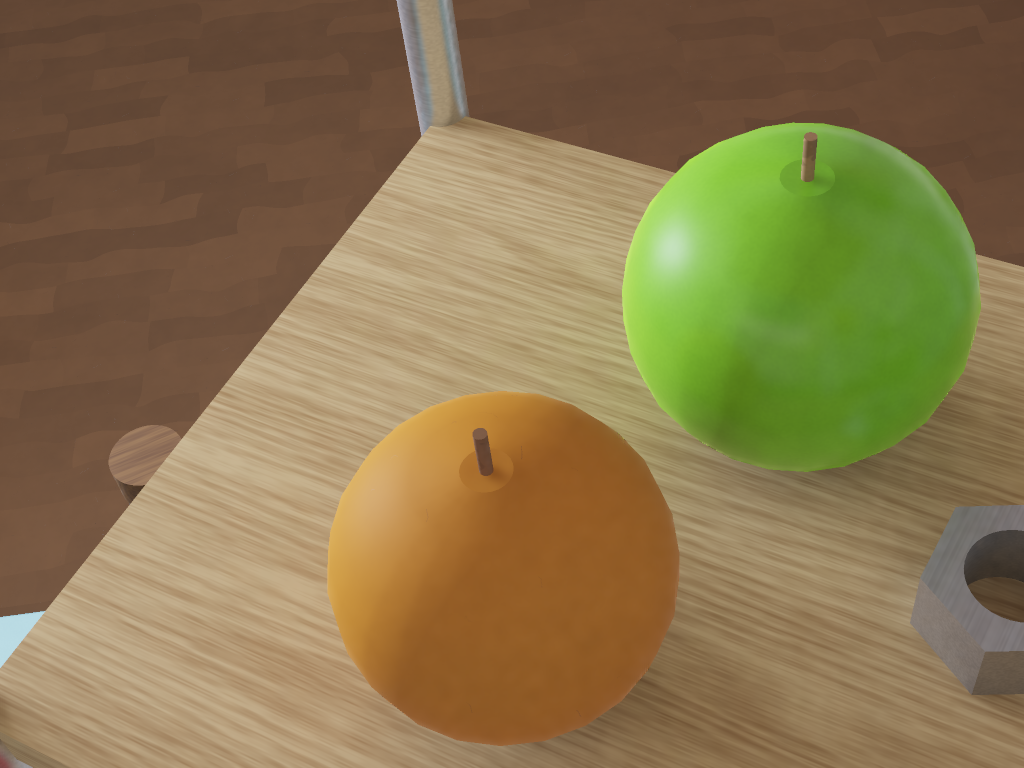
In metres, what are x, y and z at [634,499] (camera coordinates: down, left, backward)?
(0.020, -0.021, -0.254)

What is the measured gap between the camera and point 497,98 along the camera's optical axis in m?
2.62

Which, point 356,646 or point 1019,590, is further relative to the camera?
point 1019,590

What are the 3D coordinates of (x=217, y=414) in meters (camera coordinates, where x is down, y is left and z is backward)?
(0.007, 0.069, -0.341)

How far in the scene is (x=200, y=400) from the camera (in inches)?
87.81

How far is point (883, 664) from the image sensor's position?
28.5 centimetres

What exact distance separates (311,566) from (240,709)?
3.5 centimetres

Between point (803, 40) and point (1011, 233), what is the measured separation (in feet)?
1.91

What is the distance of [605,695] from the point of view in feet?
0.83

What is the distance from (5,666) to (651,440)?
146mm

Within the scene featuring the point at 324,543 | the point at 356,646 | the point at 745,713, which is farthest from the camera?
the point at 324,543

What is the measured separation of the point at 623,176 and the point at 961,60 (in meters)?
2.38

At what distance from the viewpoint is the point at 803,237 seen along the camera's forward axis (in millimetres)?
270

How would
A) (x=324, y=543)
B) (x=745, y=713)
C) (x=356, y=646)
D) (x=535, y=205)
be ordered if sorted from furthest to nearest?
(x=535, y=205)
(x=324, y=543)
(x=745, y=713)
(x=356, y=646)

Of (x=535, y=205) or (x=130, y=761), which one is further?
(x=535, y=205)

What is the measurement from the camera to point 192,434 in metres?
0.34

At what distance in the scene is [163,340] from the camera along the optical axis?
7.606 ft

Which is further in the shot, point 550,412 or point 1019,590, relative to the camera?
point 1019,590

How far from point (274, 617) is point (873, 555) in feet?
0.41

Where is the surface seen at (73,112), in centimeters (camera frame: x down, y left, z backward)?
(-50.5, 81.5, -271.1)

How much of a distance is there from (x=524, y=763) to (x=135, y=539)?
10.2 centimetres

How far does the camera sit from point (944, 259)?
0.28 metres

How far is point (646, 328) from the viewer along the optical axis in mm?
290
